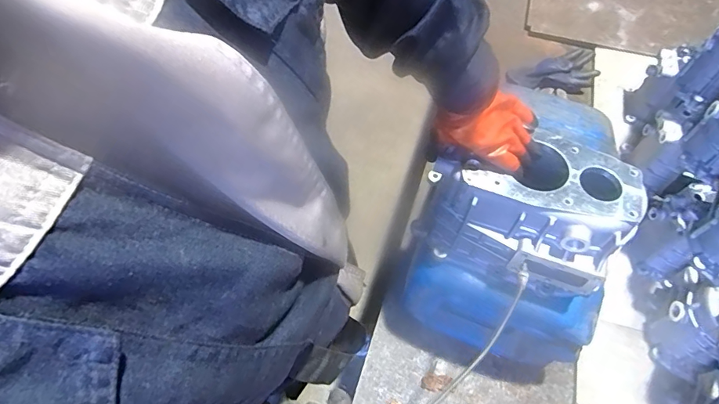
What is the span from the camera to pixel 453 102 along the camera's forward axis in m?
0.454

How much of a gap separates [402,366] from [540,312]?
29.0 cm

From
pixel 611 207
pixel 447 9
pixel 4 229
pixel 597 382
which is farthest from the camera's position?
pixel 597 382

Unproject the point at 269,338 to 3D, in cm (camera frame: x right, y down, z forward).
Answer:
(-4.7, 7.2, 22.9)

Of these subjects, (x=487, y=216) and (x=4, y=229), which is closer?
(x=4, y=229)

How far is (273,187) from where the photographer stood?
0.595 feet

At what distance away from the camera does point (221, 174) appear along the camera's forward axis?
16.2 centimetres

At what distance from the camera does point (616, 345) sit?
2.596 feet

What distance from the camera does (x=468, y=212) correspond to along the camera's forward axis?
56.5 cm

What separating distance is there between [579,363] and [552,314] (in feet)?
0.818

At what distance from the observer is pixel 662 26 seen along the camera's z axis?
123.9cm

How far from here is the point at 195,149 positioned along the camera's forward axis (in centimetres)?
15.0

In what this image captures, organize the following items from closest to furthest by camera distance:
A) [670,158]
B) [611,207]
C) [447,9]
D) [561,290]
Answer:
[447,9] < [611,207] < [561,290] < [670,158]

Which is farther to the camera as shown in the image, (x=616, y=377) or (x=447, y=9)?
(x=616, y=377)

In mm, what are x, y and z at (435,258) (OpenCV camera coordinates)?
(115, 86, 658)

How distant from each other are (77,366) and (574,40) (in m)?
1.369

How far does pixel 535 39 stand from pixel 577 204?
0.907 meters

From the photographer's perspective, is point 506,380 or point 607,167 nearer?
point 607,167

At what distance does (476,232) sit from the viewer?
0.590 metres

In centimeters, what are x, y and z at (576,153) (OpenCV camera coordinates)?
(27.6, -6.2, 55.4)

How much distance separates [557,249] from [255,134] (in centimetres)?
48.7

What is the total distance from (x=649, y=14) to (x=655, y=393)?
3.501ft

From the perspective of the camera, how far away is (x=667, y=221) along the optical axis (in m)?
0.813
